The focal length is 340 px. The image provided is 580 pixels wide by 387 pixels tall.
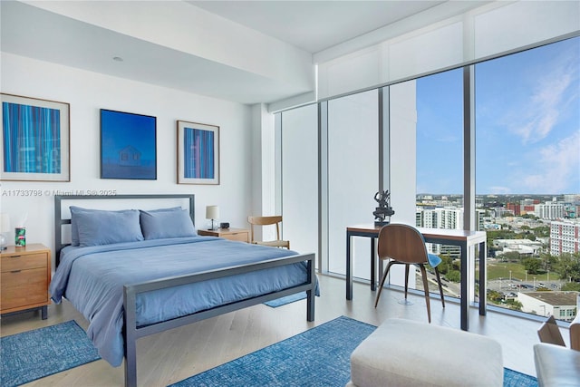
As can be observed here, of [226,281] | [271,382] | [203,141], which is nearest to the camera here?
[271,382]

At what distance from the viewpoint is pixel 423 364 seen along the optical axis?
151 centimetres

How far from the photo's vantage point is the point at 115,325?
1.98m

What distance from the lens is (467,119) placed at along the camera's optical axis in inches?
139

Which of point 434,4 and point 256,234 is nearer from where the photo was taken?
point 434,4

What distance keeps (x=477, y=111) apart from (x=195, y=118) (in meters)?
3.59

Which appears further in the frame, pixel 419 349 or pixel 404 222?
pixel 404 222

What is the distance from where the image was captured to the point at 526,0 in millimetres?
2992

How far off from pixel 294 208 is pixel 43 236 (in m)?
3.25

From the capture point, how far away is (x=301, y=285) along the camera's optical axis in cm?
306

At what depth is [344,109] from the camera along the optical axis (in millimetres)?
4727

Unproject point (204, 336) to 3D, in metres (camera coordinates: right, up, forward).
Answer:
(-0.68, -1.14, 2.74)

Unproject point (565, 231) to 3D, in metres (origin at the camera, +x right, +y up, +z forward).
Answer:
(2.40, -0.33, 2.99)

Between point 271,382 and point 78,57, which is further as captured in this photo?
point 78,57

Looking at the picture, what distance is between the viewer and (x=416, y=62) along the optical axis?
3.74 metres

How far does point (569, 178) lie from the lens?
2975 mm

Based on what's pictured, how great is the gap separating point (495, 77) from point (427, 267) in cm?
209

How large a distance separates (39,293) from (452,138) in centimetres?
431

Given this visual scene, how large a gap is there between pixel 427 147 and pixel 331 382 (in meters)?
2.81

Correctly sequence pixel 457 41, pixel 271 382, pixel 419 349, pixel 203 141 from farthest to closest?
pixel 203 141 → pixel 457 41 → pixel 271 382 → pixel 419 349

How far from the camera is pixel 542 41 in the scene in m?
2.93

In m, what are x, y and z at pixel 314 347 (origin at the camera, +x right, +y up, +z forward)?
(0.18, -1.13, 2.53)

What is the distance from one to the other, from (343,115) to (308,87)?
0.62 metres
